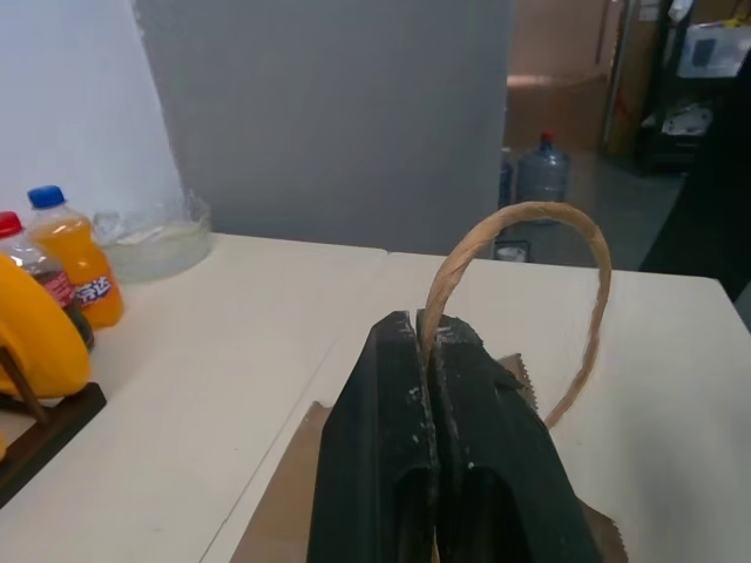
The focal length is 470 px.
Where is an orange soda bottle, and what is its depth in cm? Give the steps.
Position in the image: (59, 228)
Edges: (32, 190), (120, 317)
Size in pixels = √((120 − 32)² + (317 − 190)²) = 155 px
Physical size ≈ 15.4 cm
Distance from the camera = focal length × physical size ÷ size in pixels = 470 × 15.4 ÷ 155 = 46.7 cm
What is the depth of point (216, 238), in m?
0.703
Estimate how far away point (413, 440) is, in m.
0.060
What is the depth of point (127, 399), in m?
0.405
